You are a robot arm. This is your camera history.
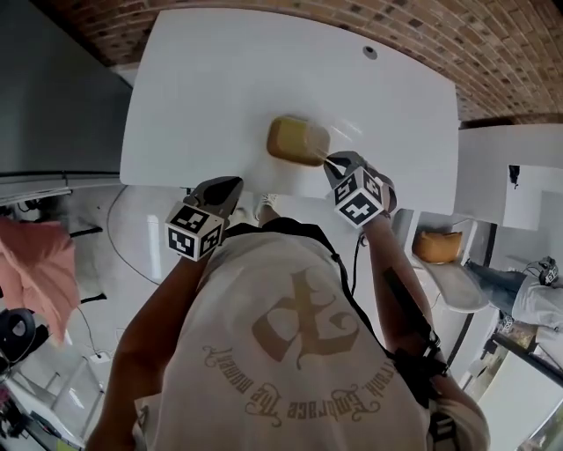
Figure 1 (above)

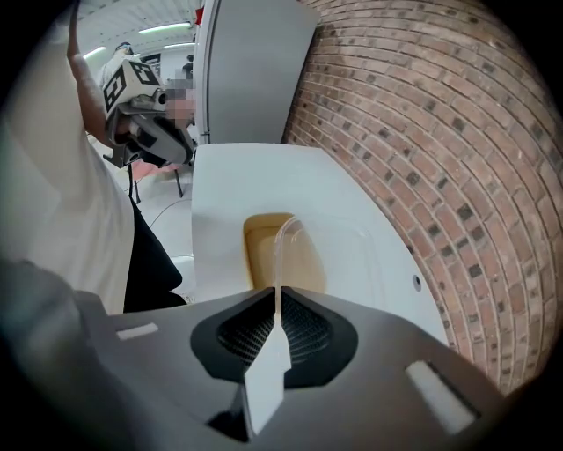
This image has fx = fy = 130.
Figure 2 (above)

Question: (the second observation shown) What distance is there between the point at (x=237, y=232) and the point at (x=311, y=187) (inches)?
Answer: ~10.9 inches

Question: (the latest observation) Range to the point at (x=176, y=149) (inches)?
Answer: It's 5.7 inches away.

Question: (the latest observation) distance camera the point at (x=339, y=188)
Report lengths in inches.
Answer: Around 17.7 inches.

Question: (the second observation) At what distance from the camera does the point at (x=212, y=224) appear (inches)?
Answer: 10.5 inches or so.

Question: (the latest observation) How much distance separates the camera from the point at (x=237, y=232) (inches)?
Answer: Depth: 10.6 inches.

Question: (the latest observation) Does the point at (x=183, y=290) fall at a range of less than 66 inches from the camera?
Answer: Yes

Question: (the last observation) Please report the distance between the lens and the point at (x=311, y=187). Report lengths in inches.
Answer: Somewhere near 16.3 inches.

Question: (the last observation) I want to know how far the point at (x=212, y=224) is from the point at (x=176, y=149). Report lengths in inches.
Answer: approx 6.4 inches

